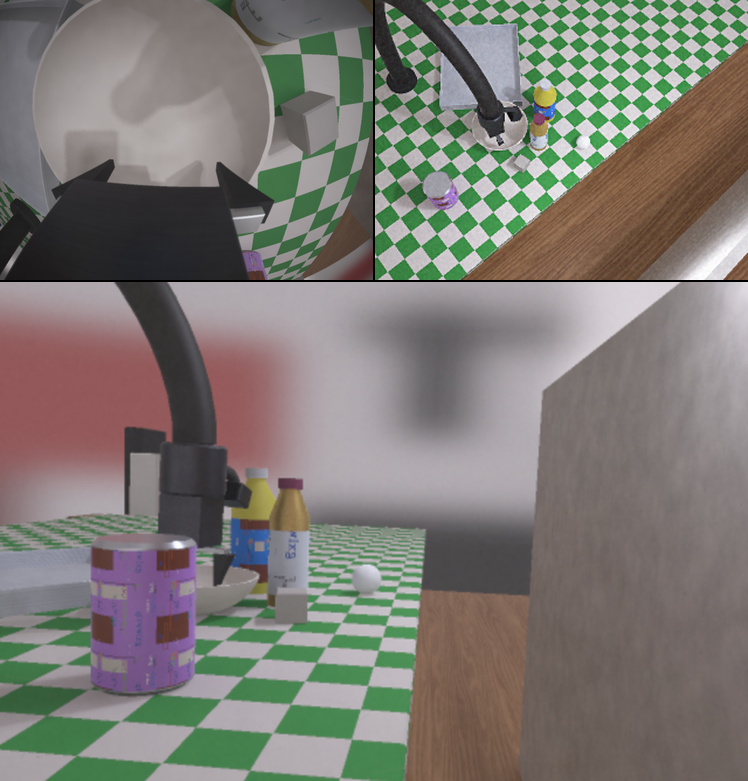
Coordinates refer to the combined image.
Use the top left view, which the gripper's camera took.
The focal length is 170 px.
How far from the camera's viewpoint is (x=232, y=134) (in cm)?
11.0

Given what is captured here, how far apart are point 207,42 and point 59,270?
0.113 metres

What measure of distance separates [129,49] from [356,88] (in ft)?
0.729

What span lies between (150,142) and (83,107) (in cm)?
6.4

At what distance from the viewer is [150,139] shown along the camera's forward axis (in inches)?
5.02

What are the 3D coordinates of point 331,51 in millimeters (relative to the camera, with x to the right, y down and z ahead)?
(133, -81, 94)

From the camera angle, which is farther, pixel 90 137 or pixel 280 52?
pixel 90 137

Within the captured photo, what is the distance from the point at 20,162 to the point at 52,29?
18.3 cm

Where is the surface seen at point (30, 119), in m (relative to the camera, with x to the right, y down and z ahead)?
(-0.173, -0.023, 0.124)

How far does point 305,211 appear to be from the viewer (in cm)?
16.4

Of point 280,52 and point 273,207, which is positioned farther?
point 273,207

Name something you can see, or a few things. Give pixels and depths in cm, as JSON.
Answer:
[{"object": "block", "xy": [311, 120], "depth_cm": 8.6}, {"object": "bowl", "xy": [153, 94], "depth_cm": 11.4}]

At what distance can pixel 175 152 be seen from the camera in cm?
13.1

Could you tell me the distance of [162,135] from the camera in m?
0.126

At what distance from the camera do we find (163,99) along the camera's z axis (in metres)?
0.116

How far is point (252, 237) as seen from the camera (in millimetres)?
181

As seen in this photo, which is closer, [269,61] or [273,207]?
[269,61]

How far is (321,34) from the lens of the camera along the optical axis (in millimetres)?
89
